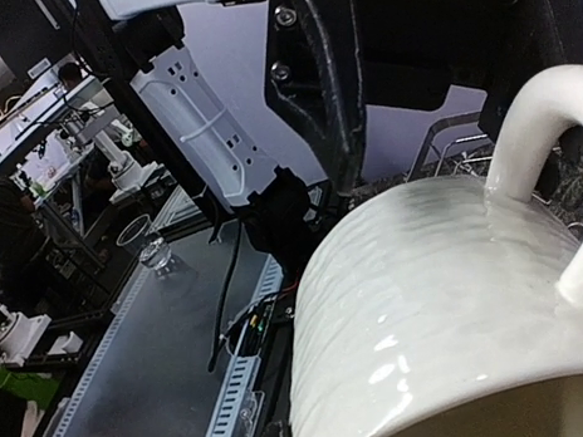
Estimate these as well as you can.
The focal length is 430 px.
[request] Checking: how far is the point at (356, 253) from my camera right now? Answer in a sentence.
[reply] The point at (356, 253) has a depth from the camera of 98 mm.
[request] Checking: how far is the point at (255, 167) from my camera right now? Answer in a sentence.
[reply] The point at (255, 167) has a depth from the camera of 487 mm.
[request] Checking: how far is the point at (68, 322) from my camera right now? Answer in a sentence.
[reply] The point at (68, 322) has a depth from the camera of 868 mm.
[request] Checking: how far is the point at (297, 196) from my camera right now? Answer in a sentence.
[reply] The point at (297, 196) has a depth from the camera of 518 mm.
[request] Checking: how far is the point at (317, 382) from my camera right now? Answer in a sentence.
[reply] The point at (317, 382) has a depth from the camera of 77 mm.
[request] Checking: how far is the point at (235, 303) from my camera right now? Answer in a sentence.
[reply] The point at (235, 303) has a depth from the camera of 621 mm.
